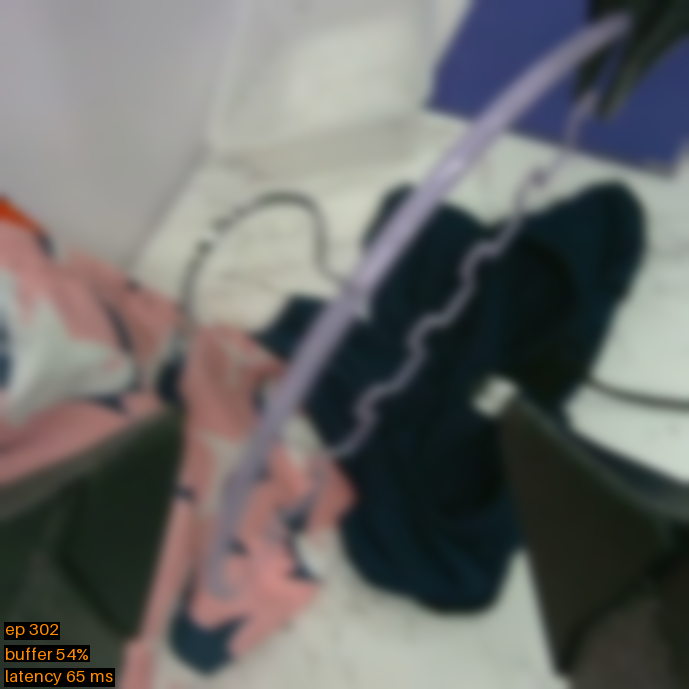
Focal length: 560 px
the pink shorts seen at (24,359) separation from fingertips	217 mm
